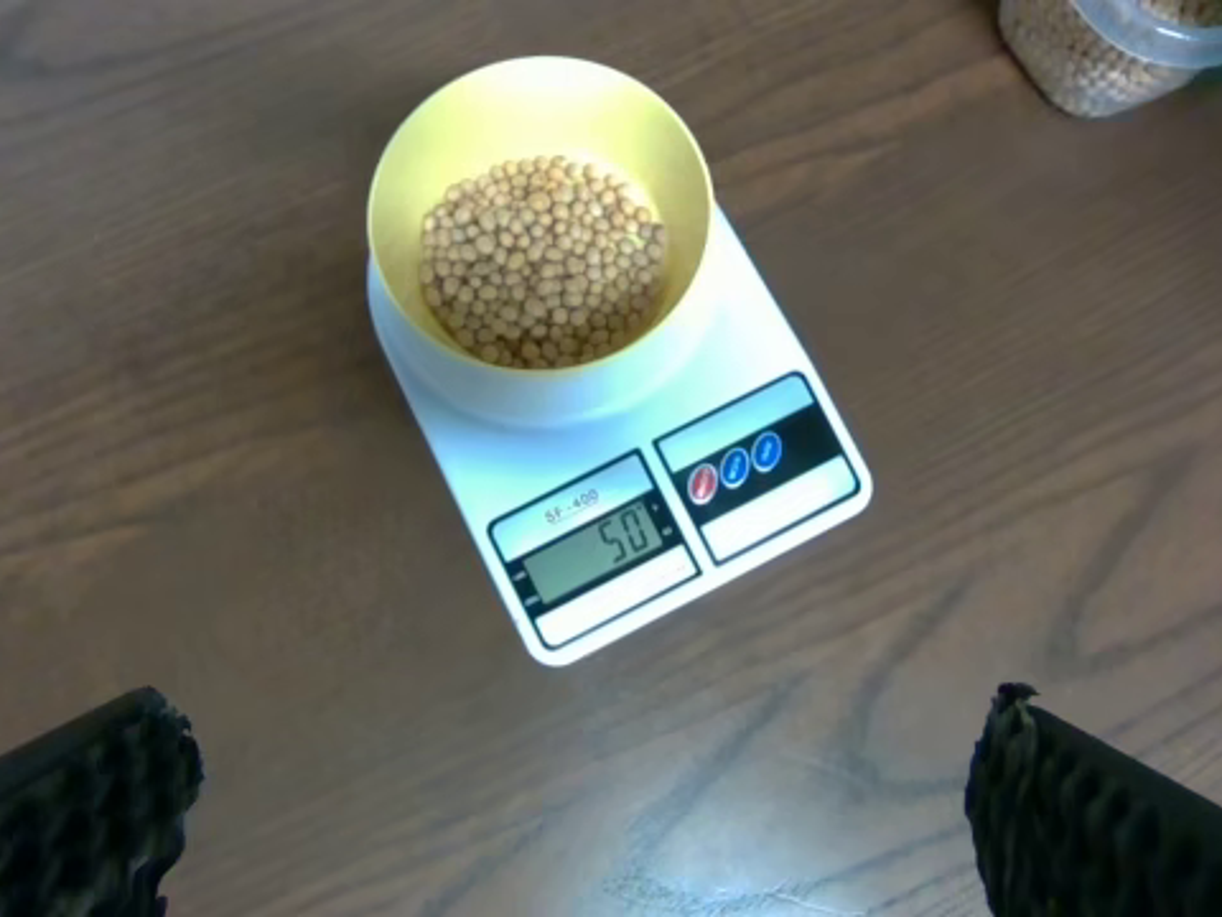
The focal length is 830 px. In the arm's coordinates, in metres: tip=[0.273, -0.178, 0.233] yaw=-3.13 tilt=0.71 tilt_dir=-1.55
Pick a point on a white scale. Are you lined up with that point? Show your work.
White scale: pixel (625, 508)
Going straight down, the gripper lands at: (590, 698)
Offset right in the picture ≈ 0.013 m
Offset up in the picture ≈ 0.073 m
Picture right, in the arm's axes = (cos(yaw), sin(yaw)) = (cos(-3.13), sin(-3.13)) = (-1.000, -0.012)
Picture up, in the arm's axes = (-sin(yaw), cos(yaw)) = (0.012, -1.000)
Move = offset right × picture right + offset up × picture up = 0.013 × (-1.000, -0.012) + 0.073 × (0.012, -1.000) = (-0.012, -0.073) m
Target = tip + move = (0.273, -0.178) + (-0.012, -0.073) = (0.261, -0.251) m
Length of the move = √((-0.012)² + (-0.073)²) = 0.074 m
Lined up (within 0.02 m)? 0.074 ≥ 0.02, so no
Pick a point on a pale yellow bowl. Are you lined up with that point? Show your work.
Pale yellow bowl: pixel (540, 105)
Going straight down, the gripper lands at: (590, 698)
Offset right in the picture ≈ -0.021 m
Offset up in the picture ≈ 0.215 m
Picture right, in the arm's axes = (cos(yaw), sin(yaw)) = (cos(-3.13), sin(-3.13)) = (-1.000, -0.012)
Picture up, in the arm's axes = (-sin(yaw), cos(yaw)) = (0.012, -1.000)
Move = offset right × picture right + offset up × picture up = -0.021 × (-1.000, -0.012) + 0.215 × (0.012, -1.000) = (0.024, -0.215) m
Target = tip + move = (0.273, -0.178) + (0.024, -0.215) = (0.297, -0.393) m
Length of the move = √(0.024² + (-0.215)²) = 0.216 m
Lined up (within 0.02 m)? 0.216 ≥ 0.02, so no
